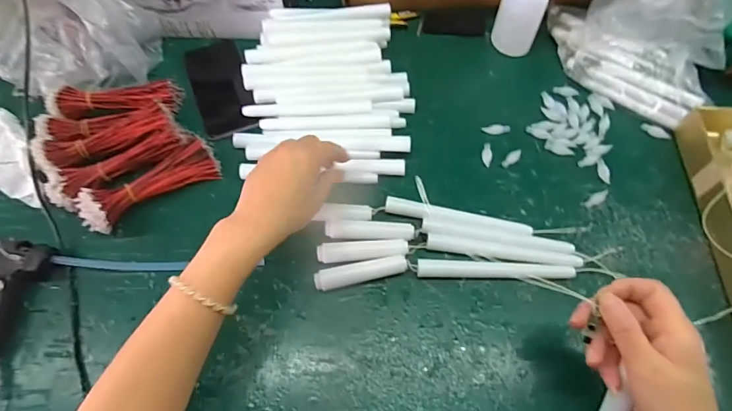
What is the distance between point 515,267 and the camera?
421 mm

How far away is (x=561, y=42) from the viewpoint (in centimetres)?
56.1

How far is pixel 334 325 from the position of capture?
39.6 centimetres

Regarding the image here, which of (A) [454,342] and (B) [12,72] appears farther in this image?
(B) [12,72]

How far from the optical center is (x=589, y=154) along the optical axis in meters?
0.488

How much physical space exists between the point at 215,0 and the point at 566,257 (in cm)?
51.6

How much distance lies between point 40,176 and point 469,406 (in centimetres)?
48.8

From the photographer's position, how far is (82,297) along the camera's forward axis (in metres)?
0.415

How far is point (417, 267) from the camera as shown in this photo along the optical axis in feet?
1.363

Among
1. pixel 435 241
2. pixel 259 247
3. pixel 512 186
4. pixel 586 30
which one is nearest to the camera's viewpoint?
pixel 259 247

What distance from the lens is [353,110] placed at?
0.497 meters

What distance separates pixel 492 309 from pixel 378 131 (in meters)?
0.231

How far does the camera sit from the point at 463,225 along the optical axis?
43.2 centimetres

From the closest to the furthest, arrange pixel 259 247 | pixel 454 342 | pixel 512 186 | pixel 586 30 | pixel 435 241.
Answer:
pixel 259 247, pixel 454 342, pixel 435 241, pixel 512 186, pixel 586 30

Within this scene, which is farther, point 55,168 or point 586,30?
point 586,30

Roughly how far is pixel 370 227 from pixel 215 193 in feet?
0.593

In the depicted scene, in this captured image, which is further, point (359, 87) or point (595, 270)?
point (359, 87)

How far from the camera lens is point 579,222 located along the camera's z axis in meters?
0.448

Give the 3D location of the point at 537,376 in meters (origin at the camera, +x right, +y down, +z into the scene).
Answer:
(0.149, 0.149, 0.367)

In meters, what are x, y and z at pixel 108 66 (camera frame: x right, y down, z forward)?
(-0.315, -0.171, 0.517)

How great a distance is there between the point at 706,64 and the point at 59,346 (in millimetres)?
765

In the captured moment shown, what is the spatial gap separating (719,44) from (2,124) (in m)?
0.839

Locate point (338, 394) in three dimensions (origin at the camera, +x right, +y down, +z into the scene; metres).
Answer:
(-0.024, 0.165, 0.366)
